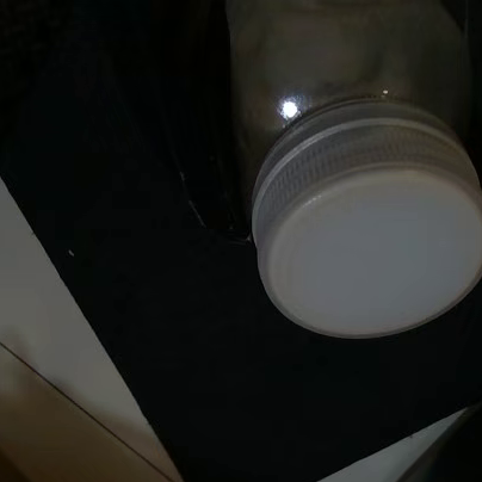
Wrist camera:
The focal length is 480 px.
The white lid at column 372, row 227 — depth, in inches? 2.5 in
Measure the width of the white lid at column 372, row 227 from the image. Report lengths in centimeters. 3.2 cm
